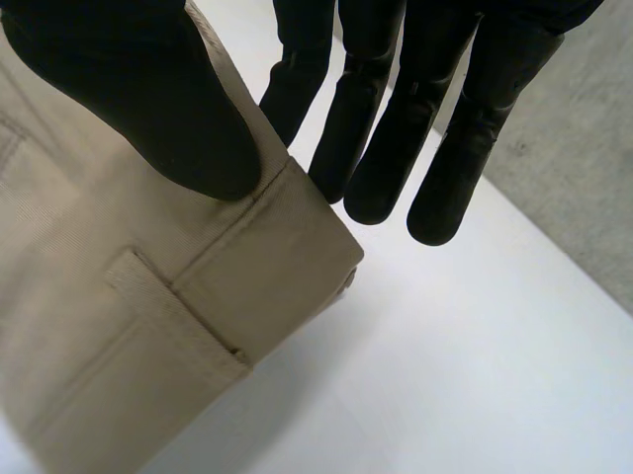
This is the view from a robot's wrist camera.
Q1. Quick one: the spot at pixel (514, 324) or the spot at pixel (540, 224), which is farther out from the camera?
A1. The spot at pixel (540, 224)

Q2. The spot at pixel (498, 438) vs the spot at pixel (226, 23): is the first one farther from the camera?
A2. No

Q3. Does the camera see the spot at pixel (479, 270) from a shorter distance than the spot at pixel (494, 372)?
A3. No

Q4. Distance, the spot at pixel (498, 438) to the spot at pixel (479, 270)?
A4. Roughly 20.1 centimetres

Q5. Tell me the distance between the spot at pixel (336, 420) and the spot at pixel (494, 372).
A5. Roughly 17.6 centimetres

Q6. If I'm looking through this camera, how far away is the spot at pixel (336, 420)?
A6. Roughly 24.5 centimetres

